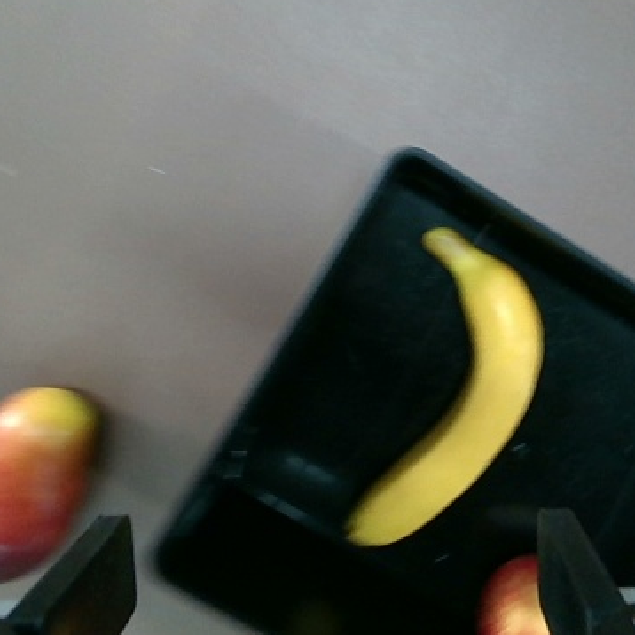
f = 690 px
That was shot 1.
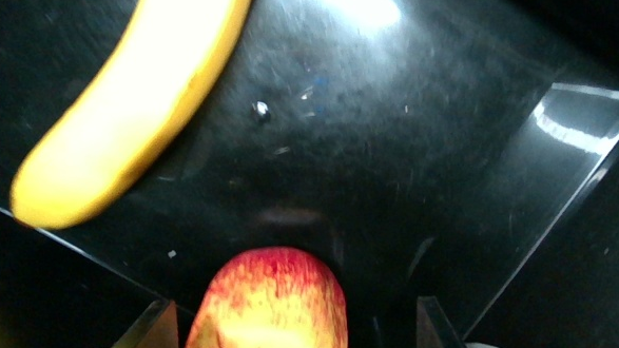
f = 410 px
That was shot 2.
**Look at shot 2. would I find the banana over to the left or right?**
left

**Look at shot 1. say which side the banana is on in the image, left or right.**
right

